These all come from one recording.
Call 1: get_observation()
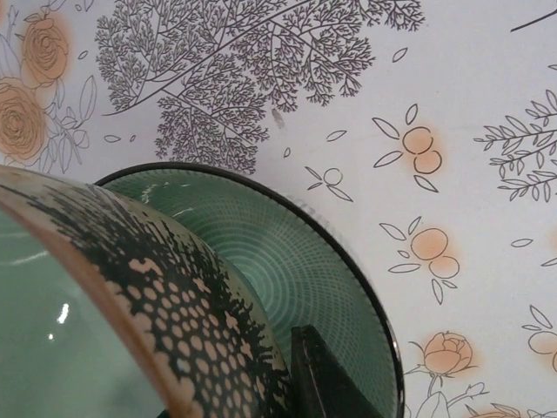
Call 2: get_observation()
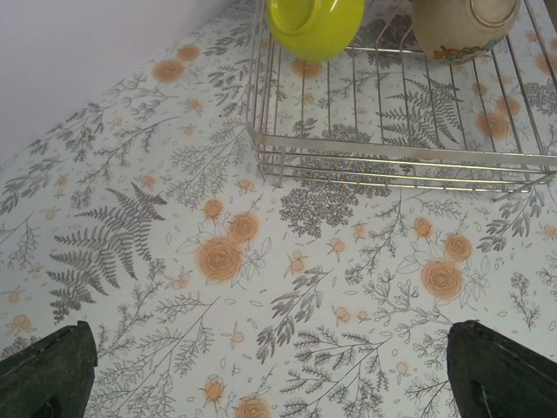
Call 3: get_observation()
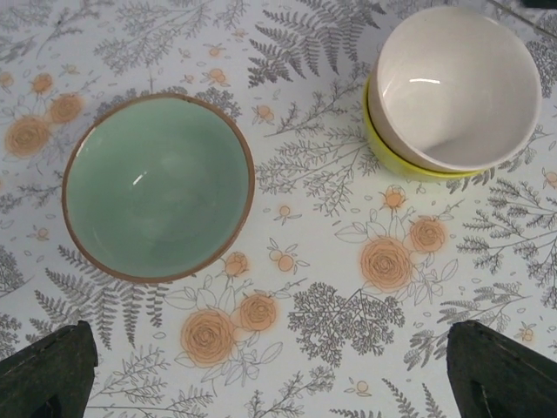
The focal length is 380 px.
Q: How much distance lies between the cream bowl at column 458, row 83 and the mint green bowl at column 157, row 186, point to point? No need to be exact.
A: About 243 mm.
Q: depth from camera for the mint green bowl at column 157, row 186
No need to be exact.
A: About 267 mm.
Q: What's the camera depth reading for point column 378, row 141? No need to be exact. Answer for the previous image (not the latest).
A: About 446 mm.
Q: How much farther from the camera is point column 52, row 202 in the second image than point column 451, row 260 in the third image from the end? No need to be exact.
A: 258 mm.
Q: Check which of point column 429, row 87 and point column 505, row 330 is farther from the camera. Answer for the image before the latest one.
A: Point column 429, row 87.
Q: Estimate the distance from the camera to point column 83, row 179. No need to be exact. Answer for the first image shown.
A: About 176 mm.
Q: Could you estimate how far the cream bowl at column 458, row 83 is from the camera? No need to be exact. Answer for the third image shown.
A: About 299 mm.
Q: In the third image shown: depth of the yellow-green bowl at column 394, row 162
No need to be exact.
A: About 274 mm.
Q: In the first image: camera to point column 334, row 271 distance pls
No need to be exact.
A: About 147 mm.
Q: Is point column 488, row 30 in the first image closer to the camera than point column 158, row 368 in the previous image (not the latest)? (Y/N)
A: Y.
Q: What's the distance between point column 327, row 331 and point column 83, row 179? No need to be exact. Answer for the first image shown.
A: About 131 mm.
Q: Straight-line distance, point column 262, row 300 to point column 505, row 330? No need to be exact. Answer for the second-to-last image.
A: About 228 mm.
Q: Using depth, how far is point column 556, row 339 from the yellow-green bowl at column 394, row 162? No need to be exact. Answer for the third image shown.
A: About 175 mm.
